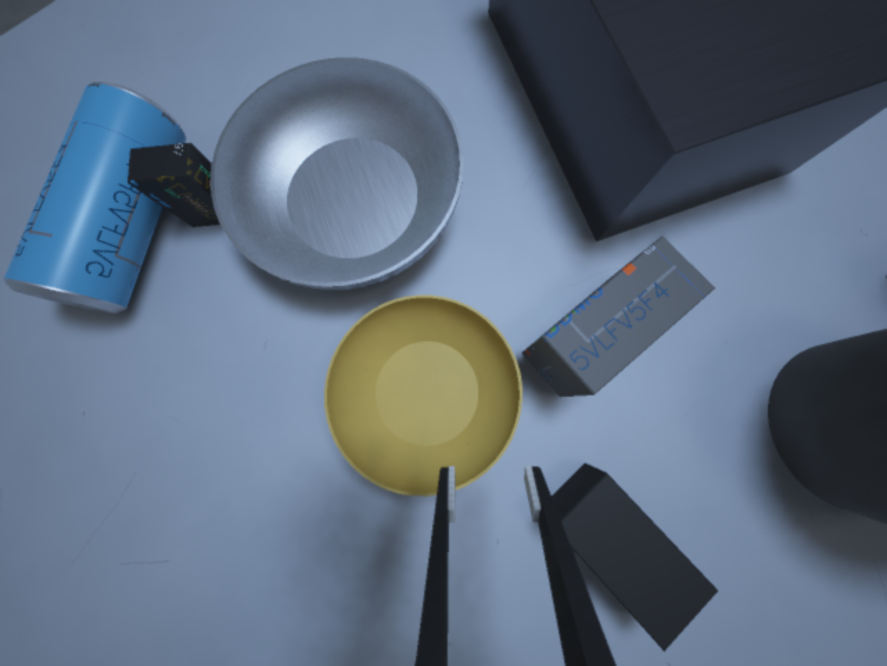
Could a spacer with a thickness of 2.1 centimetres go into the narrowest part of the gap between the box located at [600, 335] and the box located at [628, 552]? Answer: Yes.
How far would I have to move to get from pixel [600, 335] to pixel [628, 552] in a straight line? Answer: 10.8 centimetres.
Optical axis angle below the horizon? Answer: 79 deg.
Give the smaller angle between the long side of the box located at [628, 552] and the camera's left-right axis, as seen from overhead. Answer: 48 deg.
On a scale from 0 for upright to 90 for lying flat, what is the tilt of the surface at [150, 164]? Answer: 90 deg.
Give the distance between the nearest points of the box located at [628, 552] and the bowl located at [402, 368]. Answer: 4.1 centimetres.
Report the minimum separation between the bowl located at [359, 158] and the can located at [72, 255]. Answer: 4.4 centimetres.
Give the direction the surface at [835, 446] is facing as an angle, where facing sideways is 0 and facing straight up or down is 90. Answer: 4 deg.
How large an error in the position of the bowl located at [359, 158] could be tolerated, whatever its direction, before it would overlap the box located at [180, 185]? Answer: 0.3 centimetres.
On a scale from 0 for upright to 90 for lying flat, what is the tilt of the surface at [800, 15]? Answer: 90 deg.
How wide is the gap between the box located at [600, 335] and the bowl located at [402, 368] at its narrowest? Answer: 1.1 centimetres.
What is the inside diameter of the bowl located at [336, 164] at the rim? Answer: 14.7 centimetres.
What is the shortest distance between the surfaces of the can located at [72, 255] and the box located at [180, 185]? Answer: 0.6 centimetres.
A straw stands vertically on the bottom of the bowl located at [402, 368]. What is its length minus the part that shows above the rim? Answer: 3.2 centimetres.
